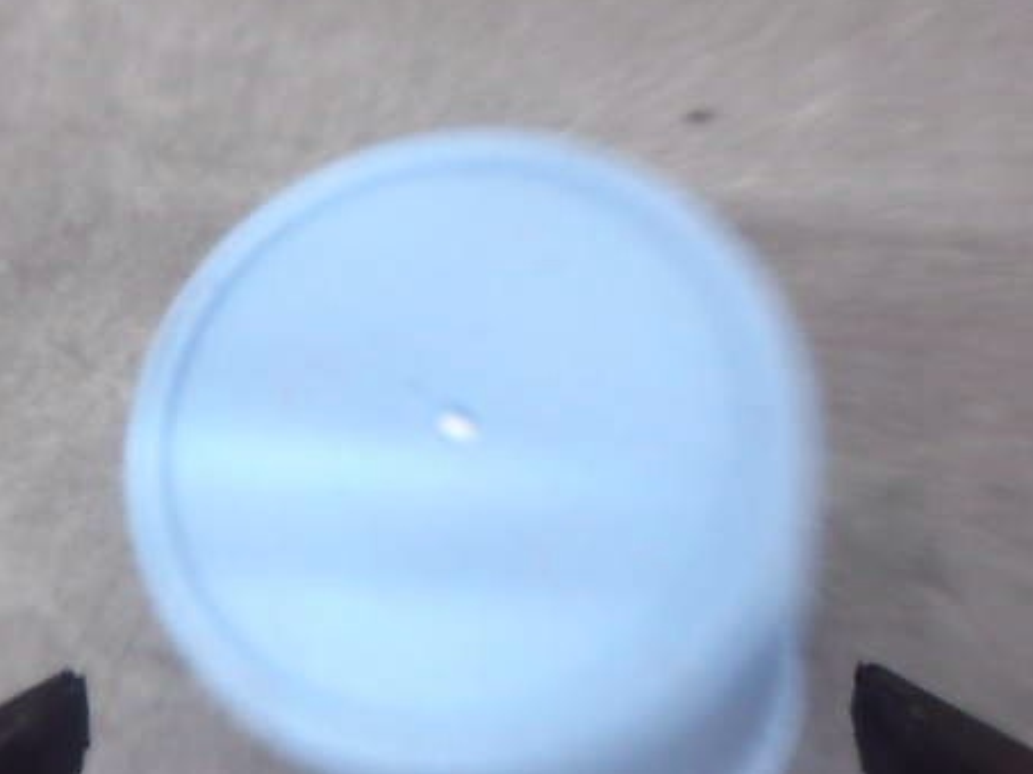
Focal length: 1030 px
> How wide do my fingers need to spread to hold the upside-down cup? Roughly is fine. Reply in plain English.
Approximately 0.06 m.
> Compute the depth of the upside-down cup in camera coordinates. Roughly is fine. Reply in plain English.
Depth: 0.08 m.
